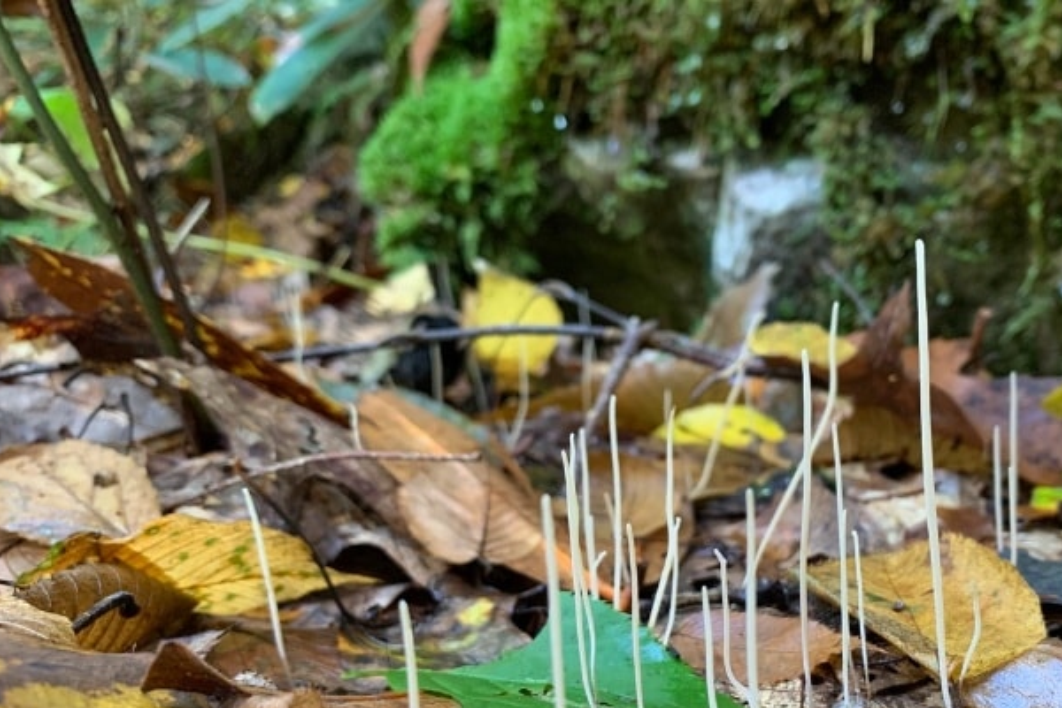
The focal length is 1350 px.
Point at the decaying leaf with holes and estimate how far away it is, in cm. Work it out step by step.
Pixel: (177, 570)
Opposite edges: (22, 592), (365, 581)
Size in the image = sqrt((365 - 22)**2 + (592 - 581)**2) = 343 px
True size ~ 6.4 cm
Distance = focal length * true size / size in the image = 1350 * 6.4 / 343 = 25.2 cm
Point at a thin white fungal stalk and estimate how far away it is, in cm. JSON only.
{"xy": [933, 484], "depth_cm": 20.1}
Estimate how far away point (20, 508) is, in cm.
27.7
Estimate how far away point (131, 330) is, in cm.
34.5
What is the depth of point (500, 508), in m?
0.316
